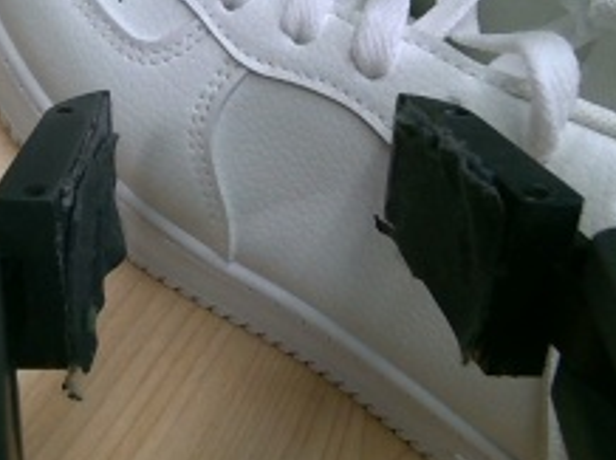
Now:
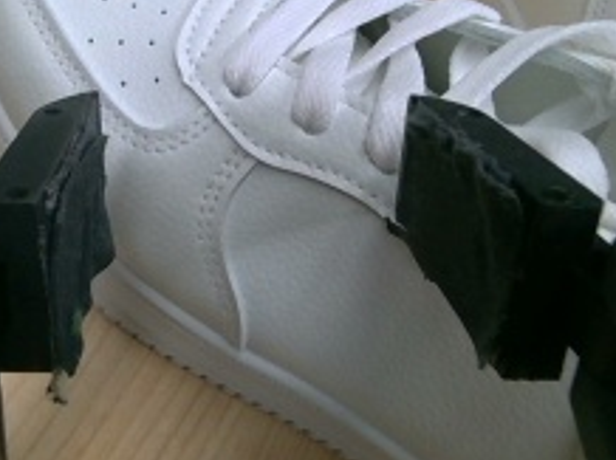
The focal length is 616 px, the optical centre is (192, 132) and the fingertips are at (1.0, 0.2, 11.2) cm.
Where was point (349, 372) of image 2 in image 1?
[338, 287]
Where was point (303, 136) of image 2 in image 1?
[292, 46]
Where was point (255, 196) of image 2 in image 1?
[245, 104]
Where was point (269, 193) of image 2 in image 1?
[259, 102]
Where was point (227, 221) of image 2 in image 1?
[218, 129]
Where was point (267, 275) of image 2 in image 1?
[255, 183]
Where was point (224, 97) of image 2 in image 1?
[217, 10]
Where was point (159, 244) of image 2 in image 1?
[151, 154]
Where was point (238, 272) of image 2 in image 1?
[227, 180]
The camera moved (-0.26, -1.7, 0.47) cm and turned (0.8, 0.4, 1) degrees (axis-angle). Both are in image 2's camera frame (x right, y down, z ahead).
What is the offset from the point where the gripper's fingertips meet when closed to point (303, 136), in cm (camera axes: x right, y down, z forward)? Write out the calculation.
In image 1: (292, 46)
Lens distortion: small
With the camera's turn undone = (292, 46) rotated by (-0.8, -0.4, -1) degrees = (286, 53)
Disparity in y = 53 - 136 = -83 px
Pixels from centre = 53 - 132 = -79 px
Depth = (focal length * move down - pixels from centre * move ahead) / disparity = (616 * (-1.7) - (-79) * 0.47) / (-83) = (-1047.2 - (-37.13)) / (-83) = -1010.07 / (-83) = 12.2 cm
Right of the camera = (x - centre x) * depth / focal length = (303 - 192) * 12.2 / 616 = 2.2 cm
Down from the camera = (y - centre y) * depth / focal length = (136 - 132) * 12.2 / 616 = 0.1 cm
From the fingertips = (right, down, depth) - fingertips = (2.2, 0.1, 12.2) - (1.0, 0.2, 11.2) = (1.2, -0.1, 1.0) cm
Would closing now pinch that exact spot? maybe
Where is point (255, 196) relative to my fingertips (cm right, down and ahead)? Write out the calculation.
In image 1: (245, 104)
Lens distortion: small
With the camera's turn undone = (245, 104) rotated by (-0.8, -0.4, -1) degrees = (240, 112)
Disparity in y = 112 - 196 = -84 px
Pixels from centre = 112 - 132 = -20 px
Depth = (focal length * move down - pixels from centre * move ahead) / disparity = (616 * (-1.7) - (-20) * 0.47) / (-84) = (-1047.2 - (-9.4)) / (-84) = -1037.8 / (-84) = 12.4 cm
Right of the camera = (x - centre x) * depth / focal length = (255 - 192) * 12.4 / 616 = 1.3 cm
Down from the camera = (y - centre y) * depth / focal length = (196 - 132) * 12.4 / 616 = 1.3 cm
From the fingertips = (right, down, depth) - fingertips = (1.3, 1.3, 12.4) - (1.0, 0.2, 11.2) = (0.3, 1.1, 1.2) cm
Would closing now pinch that exact spot? maybe
